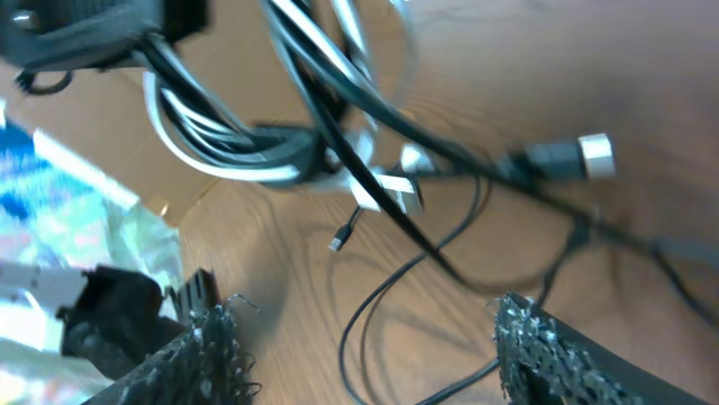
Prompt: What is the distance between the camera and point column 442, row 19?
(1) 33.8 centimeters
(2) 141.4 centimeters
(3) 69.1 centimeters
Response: 3

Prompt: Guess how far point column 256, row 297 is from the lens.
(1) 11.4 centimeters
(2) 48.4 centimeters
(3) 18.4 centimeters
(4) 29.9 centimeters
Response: 2

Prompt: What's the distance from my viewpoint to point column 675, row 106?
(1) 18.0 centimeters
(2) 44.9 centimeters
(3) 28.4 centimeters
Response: 3

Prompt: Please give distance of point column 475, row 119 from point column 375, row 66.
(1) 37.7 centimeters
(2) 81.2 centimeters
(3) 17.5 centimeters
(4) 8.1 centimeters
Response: 1

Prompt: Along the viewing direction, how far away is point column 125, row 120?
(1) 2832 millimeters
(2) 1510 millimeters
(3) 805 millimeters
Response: 3

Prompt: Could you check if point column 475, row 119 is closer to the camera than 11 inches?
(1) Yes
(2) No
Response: 2

